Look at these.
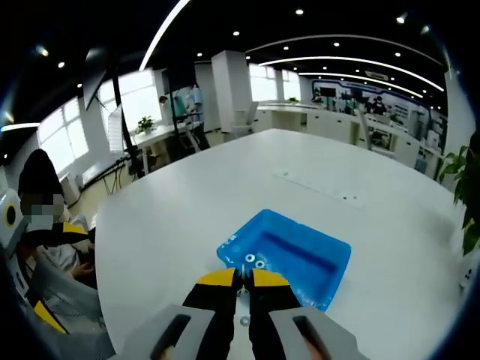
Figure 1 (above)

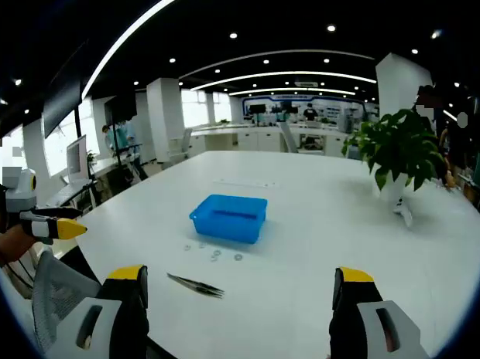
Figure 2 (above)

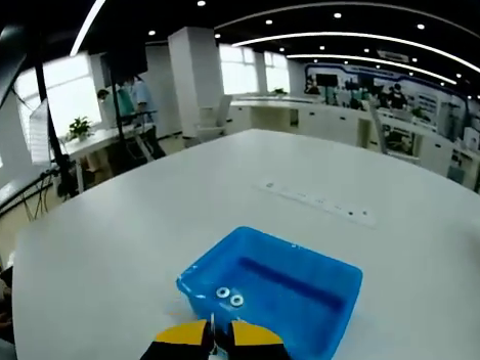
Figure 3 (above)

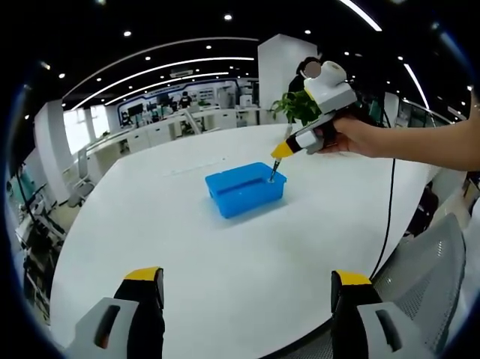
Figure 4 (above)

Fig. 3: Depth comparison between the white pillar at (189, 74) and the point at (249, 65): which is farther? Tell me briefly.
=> The point at (249, 65) is the farther one.
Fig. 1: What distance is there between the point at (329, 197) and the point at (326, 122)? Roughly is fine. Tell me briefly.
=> Roughly 7 ft.
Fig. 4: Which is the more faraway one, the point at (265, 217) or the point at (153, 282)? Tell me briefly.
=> The point at (265, 217), by depth.
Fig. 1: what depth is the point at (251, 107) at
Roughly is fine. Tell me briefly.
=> 7 ft from the camera.
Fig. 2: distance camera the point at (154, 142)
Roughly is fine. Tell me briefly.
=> It's about 13 ft away.
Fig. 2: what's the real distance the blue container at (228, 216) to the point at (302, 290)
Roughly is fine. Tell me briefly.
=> 1 ft
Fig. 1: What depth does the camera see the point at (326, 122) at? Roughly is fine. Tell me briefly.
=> Around 7 ft.
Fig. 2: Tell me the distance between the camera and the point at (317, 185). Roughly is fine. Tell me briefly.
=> 2 ft or so.
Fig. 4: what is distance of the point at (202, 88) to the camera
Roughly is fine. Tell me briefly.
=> 13 ft from the camera.
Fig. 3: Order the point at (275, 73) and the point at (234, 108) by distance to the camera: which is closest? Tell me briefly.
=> It looks like the point at (234, 108) is nearer.
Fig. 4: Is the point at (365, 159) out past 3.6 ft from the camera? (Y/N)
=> N
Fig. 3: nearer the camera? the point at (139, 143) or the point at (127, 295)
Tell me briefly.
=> The point at (127, 295).
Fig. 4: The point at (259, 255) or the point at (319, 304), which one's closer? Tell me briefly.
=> Should be the point at (319, 304).
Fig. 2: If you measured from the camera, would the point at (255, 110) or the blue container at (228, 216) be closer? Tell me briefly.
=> The blue container at (228, 216) is closest.
